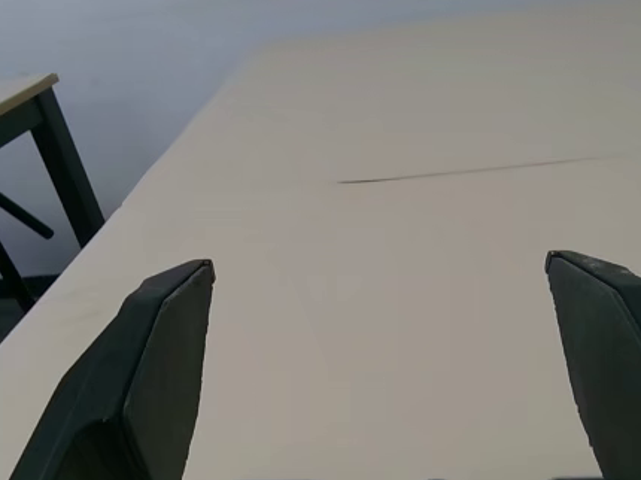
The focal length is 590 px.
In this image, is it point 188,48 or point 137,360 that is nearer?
point 137,360

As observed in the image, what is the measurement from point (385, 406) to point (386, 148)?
0.293 m

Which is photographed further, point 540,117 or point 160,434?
point 540,117

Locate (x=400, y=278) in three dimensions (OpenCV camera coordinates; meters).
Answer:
(0.045, 0.022, 0.332)

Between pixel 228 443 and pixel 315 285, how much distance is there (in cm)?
11.7

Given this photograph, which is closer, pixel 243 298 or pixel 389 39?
pixel 243 298

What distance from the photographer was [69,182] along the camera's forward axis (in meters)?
1.197

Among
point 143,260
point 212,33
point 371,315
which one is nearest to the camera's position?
point 371,315

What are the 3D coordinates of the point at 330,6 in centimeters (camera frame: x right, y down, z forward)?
(2.0, -47.0, 119.6)

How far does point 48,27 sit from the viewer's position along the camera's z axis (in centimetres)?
140.6

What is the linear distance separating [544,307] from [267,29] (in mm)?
1122

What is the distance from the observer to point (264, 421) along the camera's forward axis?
255 millimetres

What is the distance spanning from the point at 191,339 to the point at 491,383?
0.177m

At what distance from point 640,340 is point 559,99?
19.51 inches

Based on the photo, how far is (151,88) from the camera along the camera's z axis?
4.785ft

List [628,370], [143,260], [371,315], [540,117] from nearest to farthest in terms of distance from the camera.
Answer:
[628,370]
[371,315]
[143,260]
[540,117]

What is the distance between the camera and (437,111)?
56.0 cm

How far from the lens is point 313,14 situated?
47.89 inches

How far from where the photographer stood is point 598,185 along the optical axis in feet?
1.253

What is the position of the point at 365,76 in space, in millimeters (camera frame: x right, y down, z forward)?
(55, -195, 708)

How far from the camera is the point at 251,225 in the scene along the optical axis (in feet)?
1.383

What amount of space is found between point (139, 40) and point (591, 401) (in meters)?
1.450

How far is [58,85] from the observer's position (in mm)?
1509
